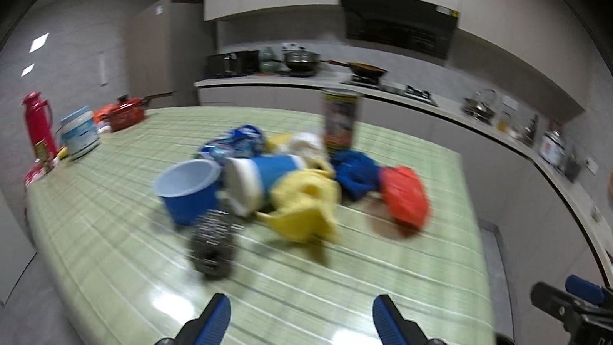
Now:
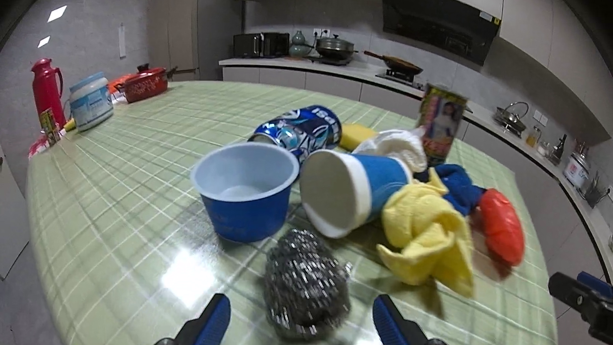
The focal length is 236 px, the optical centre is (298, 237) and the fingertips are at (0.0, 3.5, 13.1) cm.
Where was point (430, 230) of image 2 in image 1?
[295, 198]
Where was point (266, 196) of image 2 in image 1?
[195, 191]
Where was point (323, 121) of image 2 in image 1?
[248, 137]
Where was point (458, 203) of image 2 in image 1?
[354, 180]
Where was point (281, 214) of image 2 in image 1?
[209, 204]
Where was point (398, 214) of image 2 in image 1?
[277, 192]
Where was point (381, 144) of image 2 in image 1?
[289, 146]
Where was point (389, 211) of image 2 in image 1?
[272, 191]
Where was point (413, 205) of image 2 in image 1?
[287, 184]
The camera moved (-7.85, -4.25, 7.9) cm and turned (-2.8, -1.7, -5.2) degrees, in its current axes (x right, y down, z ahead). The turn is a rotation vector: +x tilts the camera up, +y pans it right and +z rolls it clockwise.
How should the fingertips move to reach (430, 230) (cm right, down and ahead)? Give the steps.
Same point in image 1: (295, 198)
Lens distortion: too large to triangulate
Depth: about 14.0 cm
Right of the camera: about 8.8 cm
Down from the camera: about -0.5 cm
From the fingertips = (right, down, depth) - fingertips = (8.8, -0.5, 14.0) - (0.0, 3.5, 13.1) = (8.8, -4.0, 0.9) cm
Between the fingers? no
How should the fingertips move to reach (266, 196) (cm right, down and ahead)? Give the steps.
Same point in image 1: (195, 191)
Lens distortion: too large to triangulate
Depth: about 15.1 cm
Right of the camera = (x - centre x) * depth / focal length = (266 - 298) * 15.1 / 236 = -2.0 cm
Down from the camera = (y - centre y) * depth / focal length = (196 - 237) * 15.1 / 236 = -2.6 cm
From the fingertips = (right, down, depth) - fingertips = (-2.0, -2.6, 15.1) - (0.0, 3.5, 13.1) = (-2.0, -6.1, 2.0) cm
Between the fingers? no
